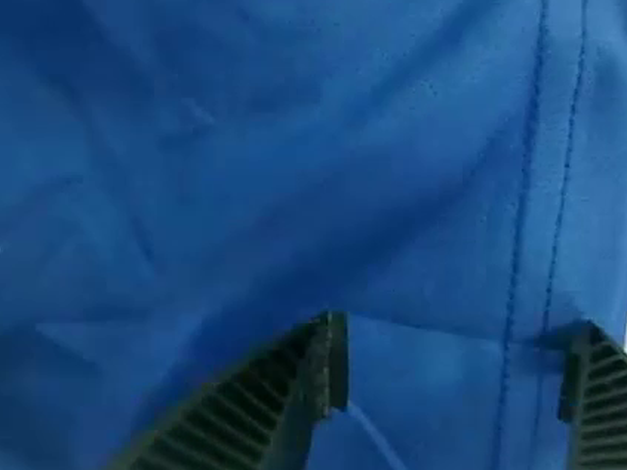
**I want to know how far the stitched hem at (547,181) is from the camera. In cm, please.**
12.8 centimeters

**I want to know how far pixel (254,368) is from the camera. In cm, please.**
11.3 centimeters

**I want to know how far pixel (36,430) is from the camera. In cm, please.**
15.7 centimeters

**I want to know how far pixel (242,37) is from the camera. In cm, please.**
13.4 centimeters

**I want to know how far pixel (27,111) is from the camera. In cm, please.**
14.6 centimeters

